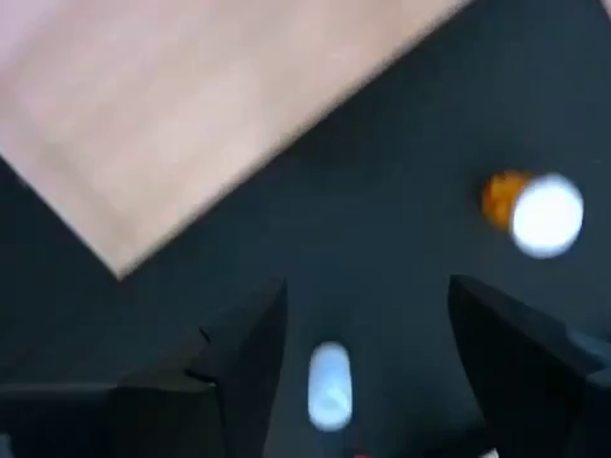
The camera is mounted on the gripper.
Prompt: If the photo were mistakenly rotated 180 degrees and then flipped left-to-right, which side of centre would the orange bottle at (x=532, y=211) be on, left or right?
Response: Right

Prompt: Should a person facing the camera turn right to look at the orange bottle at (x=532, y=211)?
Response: No

